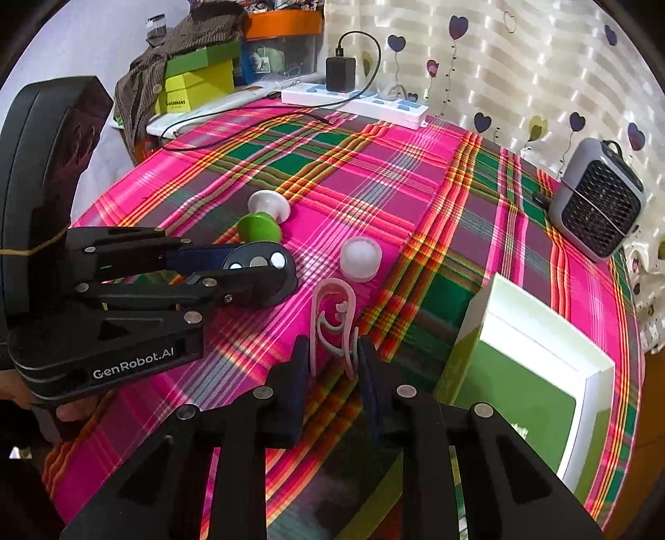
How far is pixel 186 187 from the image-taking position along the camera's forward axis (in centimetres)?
23.7

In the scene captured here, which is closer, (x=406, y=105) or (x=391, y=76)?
(x=406, y=105)

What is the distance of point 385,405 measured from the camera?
0.243ft

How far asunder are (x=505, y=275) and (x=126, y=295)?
0.246 m

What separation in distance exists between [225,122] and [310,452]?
0.445 metres

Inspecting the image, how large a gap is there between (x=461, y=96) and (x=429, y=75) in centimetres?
12.3

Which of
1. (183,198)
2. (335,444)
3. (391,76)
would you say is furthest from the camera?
(391,76)

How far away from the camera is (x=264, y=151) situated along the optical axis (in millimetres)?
270

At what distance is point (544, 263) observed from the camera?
0.187m

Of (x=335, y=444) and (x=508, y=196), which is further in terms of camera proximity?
(x=508, y=196)

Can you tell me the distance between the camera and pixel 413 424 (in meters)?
0.064

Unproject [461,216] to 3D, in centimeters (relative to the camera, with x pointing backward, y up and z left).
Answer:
(-21.5, 5.9, -12.4)

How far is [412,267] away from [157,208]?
0.835 ft

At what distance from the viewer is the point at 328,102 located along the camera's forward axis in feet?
1.140

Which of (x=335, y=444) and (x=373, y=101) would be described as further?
(x=373, y=101)

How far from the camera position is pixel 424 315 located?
15.8 cm

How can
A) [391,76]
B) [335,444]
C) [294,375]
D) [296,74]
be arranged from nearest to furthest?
[294,375]
[335,444]
[391,76]
[296,74]

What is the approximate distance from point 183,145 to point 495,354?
443 millimetres

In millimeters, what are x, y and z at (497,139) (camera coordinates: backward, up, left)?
(-421, 315, -375)

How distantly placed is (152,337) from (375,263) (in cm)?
13.2

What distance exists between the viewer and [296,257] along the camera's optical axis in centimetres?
18.2

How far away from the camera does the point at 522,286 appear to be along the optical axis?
17.1 centimetres

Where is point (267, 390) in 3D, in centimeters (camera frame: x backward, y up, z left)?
(-7.8, -3.7, 2.1)
